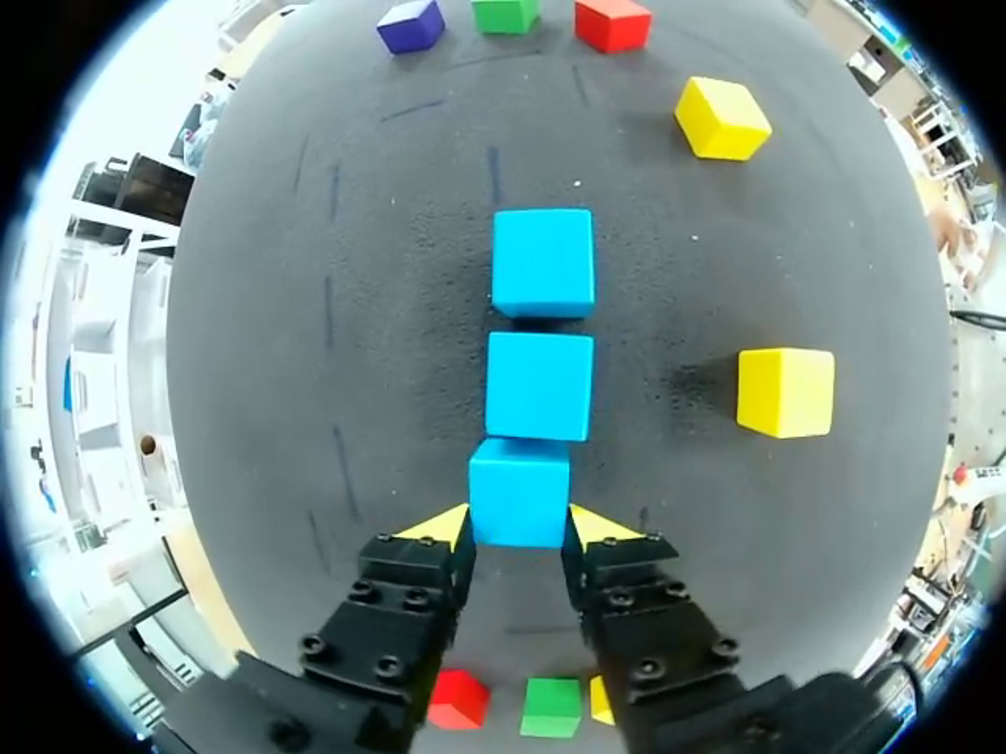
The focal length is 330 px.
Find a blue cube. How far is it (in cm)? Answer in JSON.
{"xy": [543, 247], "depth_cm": 9.0}
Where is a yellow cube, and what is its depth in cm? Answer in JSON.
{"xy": [783, 384], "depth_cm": 8.2}
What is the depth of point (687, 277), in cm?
11.3
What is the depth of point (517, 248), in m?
0.091
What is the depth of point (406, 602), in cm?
6.2
